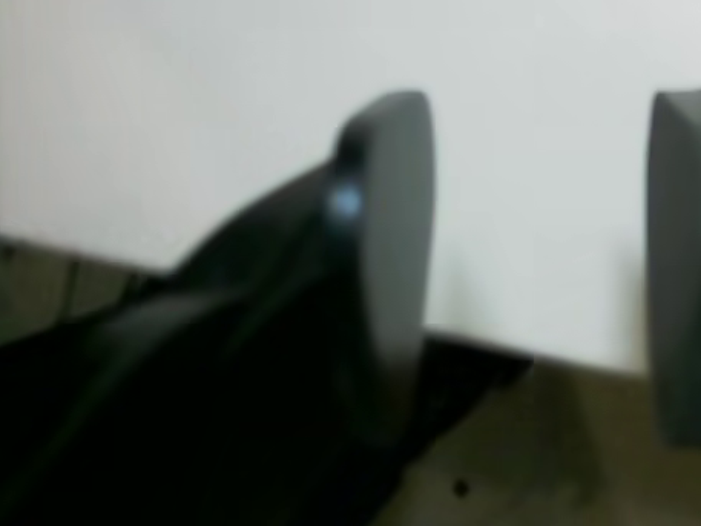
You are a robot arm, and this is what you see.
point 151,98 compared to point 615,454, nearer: Point 151,98.
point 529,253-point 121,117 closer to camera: Point 529,253.
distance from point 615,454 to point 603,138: 0.968 meters.
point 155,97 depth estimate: 0.237 meters.
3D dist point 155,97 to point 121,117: 0.014 meters.
